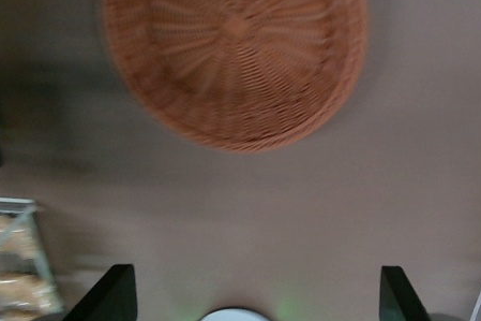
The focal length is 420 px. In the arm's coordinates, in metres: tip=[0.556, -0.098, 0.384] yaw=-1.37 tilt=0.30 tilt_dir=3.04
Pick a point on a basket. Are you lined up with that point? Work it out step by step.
Basket: pixel (236, 15)
Spot straight below the gripper: (308, 47)
Gap right in the image ≈ -0.085 m
Gap up in the image ≈ 0.037 m
Image right, in the arm's axes = (cos(yaw), sin(yaw)) = (cos(-1.37), sin(-1.37)) = (0.199, -0.980)
Image up, in the arm's axes = (-sin(yaw), cos(yaw)) = (0.980, 0.199)
Move = gap right × image right + gap up × image up = -0.085 × (0.199, -0.980) + 0.037 × (0.980, 0.199) = (0.019, 0.091) m
Goal = tip + move = (0.556, -0.098) + (0.019, 0.091) = (0.575, -0.007) m
Length of the move = √(0.019² + 0.091²) = 0.093 m
Lined up (within 0.02 m)? 0.093 ≥ 0.02, so no
